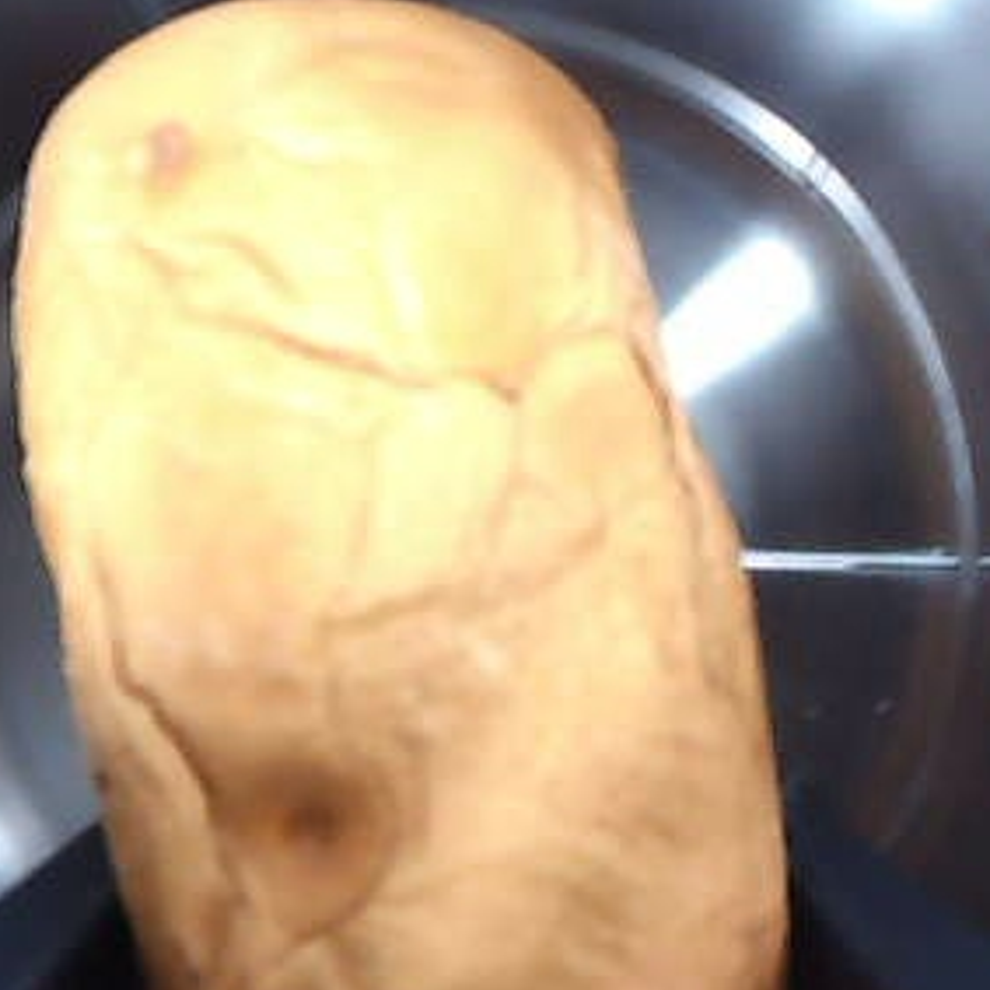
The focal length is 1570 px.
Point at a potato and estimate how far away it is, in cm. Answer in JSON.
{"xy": [393, 771], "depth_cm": 8.7}
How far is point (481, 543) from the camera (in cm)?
9.1
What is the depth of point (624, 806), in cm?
9.2
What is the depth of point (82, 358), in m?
0.096
